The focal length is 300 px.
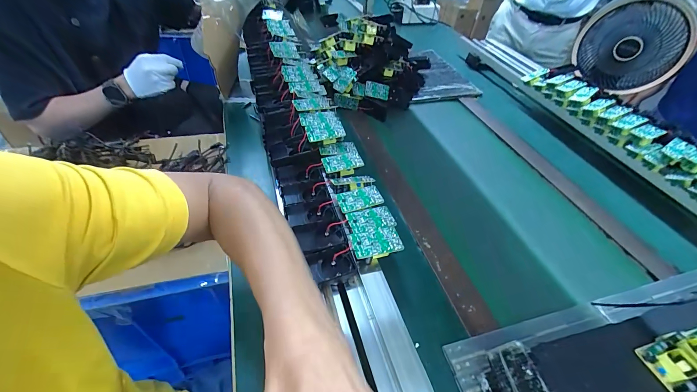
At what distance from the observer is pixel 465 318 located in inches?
16.40

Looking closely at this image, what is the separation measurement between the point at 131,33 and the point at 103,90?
21.2 centimetres

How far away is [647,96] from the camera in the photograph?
1.08 m

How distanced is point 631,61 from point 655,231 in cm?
61.8

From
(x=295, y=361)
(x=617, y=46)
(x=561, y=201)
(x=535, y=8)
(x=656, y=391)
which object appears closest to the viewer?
(x=295, y=361)

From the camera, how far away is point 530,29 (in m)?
1.21

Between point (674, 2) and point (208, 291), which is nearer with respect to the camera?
point (208, 291)

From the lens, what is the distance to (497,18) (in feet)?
4.14

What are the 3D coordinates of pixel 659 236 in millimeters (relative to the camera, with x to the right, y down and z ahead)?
(563, 74, 546)

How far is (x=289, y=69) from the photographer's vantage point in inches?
25.73

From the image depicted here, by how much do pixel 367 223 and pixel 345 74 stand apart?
0.48 meters

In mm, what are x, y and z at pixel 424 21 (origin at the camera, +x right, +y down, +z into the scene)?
(348, -793, 1368)

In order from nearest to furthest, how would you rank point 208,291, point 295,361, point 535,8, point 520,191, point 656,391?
1. point 295,361
2. point 656,391
3. point 208,291
4. point 520,191
5. point 535,8

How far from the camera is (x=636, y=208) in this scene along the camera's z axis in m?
0.60

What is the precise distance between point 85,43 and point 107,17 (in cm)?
8.5

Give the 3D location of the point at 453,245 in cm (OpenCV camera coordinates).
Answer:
(23.1, 10.9, 65.9)

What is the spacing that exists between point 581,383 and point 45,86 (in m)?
1.08

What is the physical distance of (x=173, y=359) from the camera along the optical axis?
2.008ft

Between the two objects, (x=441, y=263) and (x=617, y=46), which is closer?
(x=441, y=263)

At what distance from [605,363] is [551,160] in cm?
48.9

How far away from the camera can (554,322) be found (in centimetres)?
40.8

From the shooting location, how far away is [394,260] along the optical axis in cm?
47.7

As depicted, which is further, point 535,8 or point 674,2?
point 535,8
